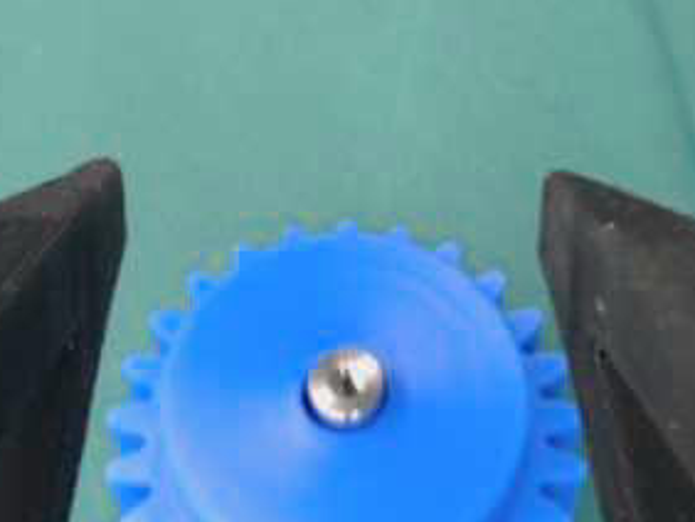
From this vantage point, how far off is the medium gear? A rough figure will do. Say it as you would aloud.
two hundred forty-six millimetres
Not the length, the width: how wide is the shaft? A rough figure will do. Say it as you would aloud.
thirteen millimetres
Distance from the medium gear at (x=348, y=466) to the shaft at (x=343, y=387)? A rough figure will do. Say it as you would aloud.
twelve millimetres
